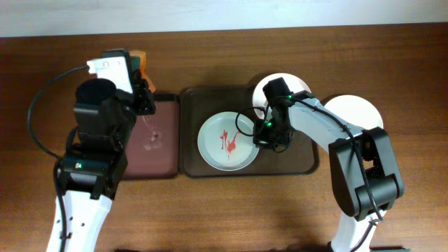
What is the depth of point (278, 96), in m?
0.76
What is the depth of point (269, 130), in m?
0.82
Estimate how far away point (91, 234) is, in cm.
43.9
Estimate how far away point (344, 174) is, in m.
0.49
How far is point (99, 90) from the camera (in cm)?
46.7
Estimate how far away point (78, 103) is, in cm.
44.6
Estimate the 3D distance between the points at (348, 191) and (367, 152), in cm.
8.7
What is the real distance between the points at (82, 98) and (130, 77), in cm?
15.9
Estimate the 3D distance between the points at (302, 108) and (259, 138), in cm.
20.8
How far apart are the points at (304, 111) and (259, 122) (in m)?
0.23
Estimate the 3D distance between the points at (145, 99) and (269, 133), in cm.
35.9
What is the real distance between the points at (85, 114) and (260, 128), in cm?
49.6
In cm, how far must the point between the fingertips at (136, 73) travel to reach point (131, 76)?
6.1
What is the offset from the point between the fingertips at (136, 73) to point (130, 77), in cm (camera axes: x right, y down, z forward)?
0.5, 1.8, -6.2
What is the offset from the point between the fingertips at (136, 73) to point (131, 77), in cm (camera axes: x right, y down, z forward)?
0.7, 1.8, -6.3
